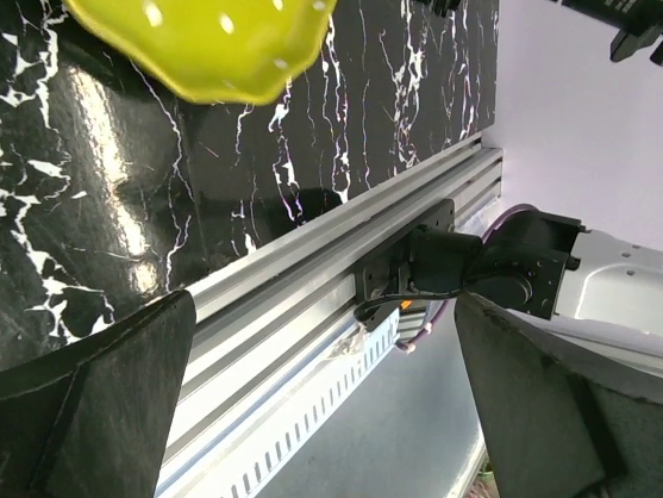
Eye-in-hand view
Q1. Which is nearer to us in this shot, the point at column 312, row 402 or the point at column 512, row 486?
1. the point at column 512, row 486
2. the point at column 312, row 402
A1. 1. the point at column 512, row 486

Q2. Distance from camera: which is greater, the point at column 227, row 472 or the point at column 129, row 434?
1. the point at column 227, row 472
2. the point at column 129, row 434
A2. 1. the point at column 227, row 472

Q3. Depth reading at the point at column 198, row 168?
1. 24.7 centimetres
2. 11.0 centimetres
3. 7.4 centimetres
4. 16.5 centimetres
A3. 1. 24.7 centimetres

Q4. Estimate depth: the point at column 385, row 257.
1. 41.8 centimetres
2. 78.7 centimetres
A4. 1. 41.8 centimetres

Q5. Say the depth of the point at column 386, row 74.
1. 21.5 centimetres
2. 11.8 centimetres
3. 39.0 centimetres
A5. 3. 39.0 centimetres

Q6. Length of the straight line joining the point at column 385, row 257 and the point at column 129, row 434?
1. 66.3 centimetres
2. 33.2 centimetres
3. 93.8 centimetres
4. 46.9 centimetres
A6. 2. 33.2 centimetres

Q7. Please estimate how far the point at column 198, row 168 lies from the point at column 512, row 486.
1. 155.7 centimetres
2. 79.3 centimetres
3. 40.4 centimetres
4. 20.6 centimetres
A7. 4. 20.6 centimetres

